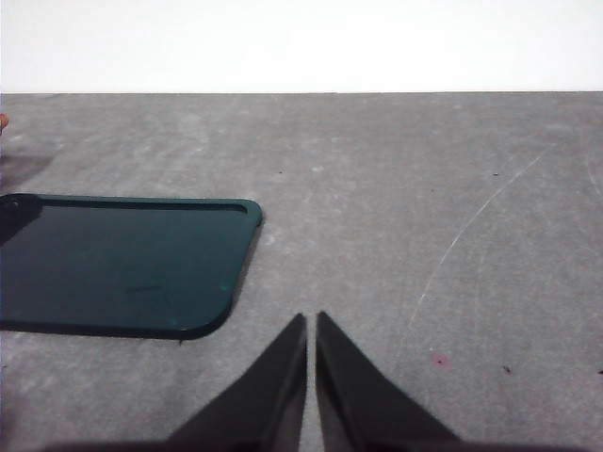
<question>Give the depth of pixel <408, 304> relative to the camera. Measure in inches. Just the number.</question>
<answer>11.4</answer>
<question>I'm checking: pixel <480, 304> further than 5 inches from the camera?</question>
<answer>Yes.</answer>
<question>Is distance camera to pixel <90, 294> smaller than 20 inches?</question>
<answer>Yes.</answer>
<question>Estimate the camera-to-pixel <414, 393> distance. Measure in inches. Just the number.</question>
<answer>9.1</answer>
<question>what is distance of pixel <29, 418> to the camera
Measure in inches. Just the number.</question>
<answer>8.9</answer>
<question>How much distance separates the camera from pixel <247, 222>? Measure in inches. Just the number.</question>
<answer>14.5</answer>
